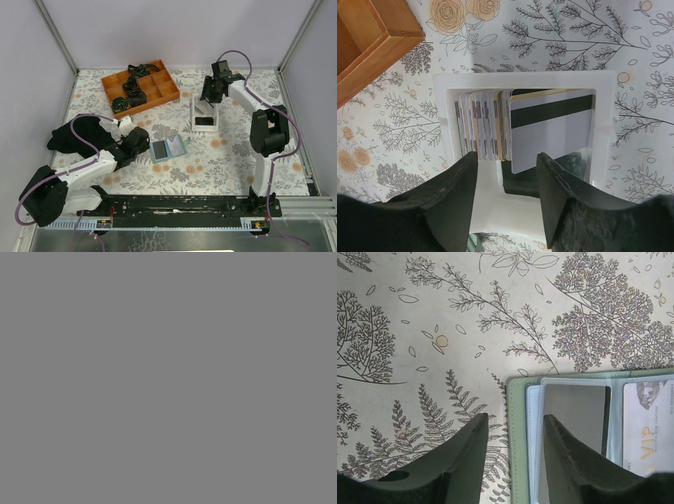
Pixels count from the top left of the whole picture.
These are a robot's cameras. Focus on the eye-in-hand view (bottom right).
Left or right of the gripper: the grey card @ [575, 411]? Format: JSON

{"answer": "right"}

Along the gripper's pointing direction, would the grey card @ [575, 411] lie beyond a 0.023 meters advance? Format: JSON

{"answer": true}

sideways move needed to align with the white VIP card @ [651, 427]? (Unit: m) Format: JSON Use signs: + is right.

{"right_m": 0.106}

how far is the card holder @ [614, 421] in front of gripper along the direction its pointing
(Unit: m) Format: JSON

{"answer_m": 0.040}

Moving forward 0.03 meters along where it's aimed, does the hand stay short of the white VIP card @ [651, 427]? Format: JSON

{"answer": true}

